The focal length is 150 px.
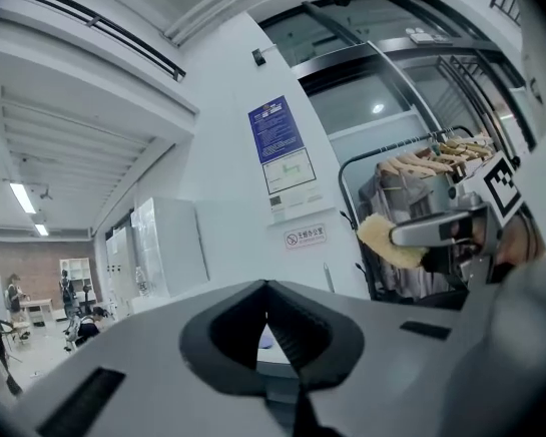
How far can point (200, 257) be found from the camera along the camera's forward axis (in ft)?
3.595

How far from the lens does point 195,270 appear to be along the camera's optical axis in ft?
3.331

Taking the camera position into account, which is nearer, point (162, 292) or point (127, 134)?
point (162, 292)

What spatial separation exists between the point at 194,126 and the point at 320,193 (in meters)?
1.354

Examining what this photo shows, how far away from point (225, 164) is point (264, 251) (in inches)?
27.60

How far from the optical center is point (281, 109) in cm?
88.2

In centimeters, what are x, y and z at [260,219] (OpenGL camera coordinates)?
(-7.7, -0.4, -97.2)

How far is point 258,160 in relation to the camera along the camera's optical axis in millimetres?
941

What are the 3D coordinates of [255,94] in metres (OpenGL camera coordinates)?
(-0.118, 0.966, -0.959)

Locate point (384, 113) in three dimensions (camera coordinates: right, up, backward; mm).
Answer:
(951, 850, -949)

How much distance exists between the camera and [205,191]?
1.141 metres

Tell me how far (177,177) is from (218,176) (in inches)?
21.88

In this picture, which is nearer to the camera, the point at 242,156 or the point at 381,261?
the point at 381,261

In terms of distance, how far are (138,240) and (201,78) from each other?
6.158 feet

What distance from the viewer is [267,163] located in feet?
3.016

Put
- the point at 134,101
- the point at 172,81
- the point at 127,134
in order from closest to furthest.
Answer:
1. the point at 134,101
2. the point at 172,81
3. the point at 127,134

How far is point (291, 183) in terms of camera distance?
2.845ft

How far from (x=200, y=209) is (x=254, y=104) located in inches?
37.09

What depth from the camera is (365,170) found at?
93.2 centimetres

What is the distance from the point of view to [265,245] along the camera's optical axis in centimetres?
96.2

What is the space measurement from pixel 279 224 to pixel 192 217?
0.706m

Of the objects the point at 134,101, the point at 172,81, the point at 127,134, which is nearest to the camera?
the point at 134,101
